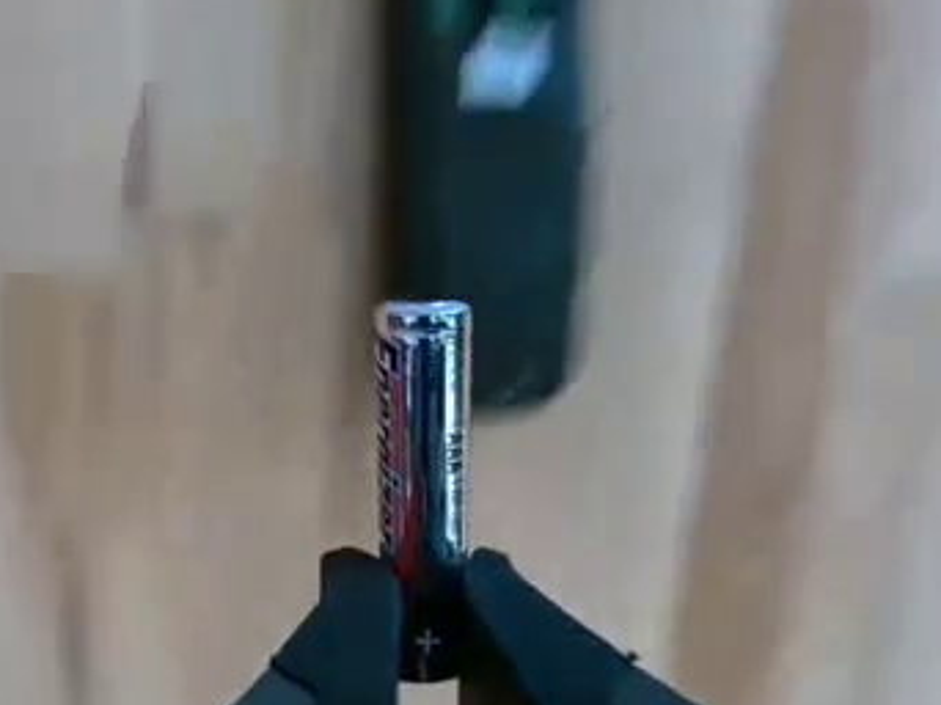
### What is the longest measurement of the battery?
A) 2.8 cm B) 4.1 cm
B)

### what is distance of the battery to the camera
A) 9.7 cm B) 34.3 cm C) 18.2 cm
A)

